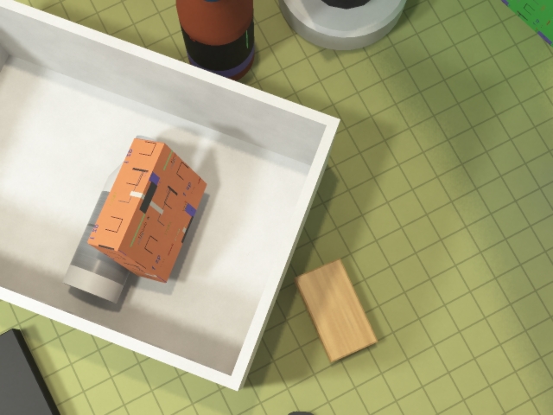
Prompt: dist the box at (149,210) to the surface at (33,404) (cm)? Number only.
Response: 18.0

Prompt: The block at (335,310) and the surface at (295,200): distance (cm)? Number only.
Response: 10.1

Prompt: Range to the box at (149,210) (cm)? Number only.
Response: 58.6

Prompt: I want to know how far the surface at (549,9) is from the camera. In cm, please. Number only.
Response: 66.9

